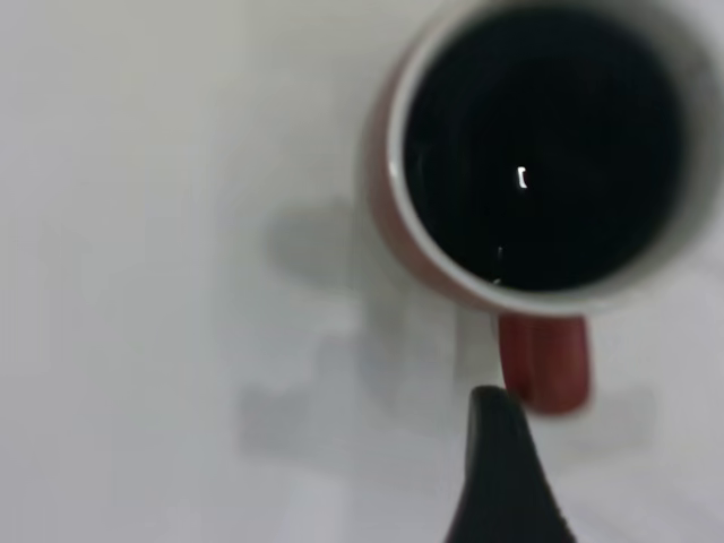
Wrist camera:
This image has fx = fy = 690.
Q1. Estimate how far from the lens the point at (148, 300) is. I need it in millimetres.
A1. 274

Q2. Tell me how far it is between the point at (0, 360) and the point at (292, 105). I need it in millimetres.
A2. 153

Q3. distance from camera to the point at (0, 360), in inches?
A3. 11

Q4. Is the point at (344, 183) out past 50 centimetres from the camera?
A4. no

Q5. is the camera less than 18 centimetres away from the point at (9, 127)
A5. no

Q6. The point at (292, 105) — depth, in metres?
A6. 0.26

